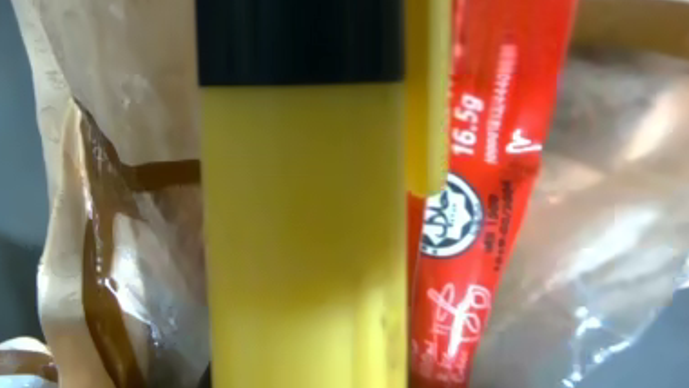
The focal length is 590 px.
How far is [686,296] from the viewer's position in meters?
0.129

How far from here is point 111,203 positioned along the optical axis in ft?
0.322

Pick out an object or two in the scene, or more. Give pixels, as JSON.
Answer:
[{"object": "red sachet", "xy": [497, 151]}]

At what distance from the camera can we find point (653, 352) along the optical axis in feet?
0.431

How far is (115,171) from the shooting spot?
0.097 meters

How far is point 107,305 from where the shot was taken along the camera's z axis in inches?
4.04

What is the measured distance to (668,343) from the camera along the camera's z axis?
0.131 meters

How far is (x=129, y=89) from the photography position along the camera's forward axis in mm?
96
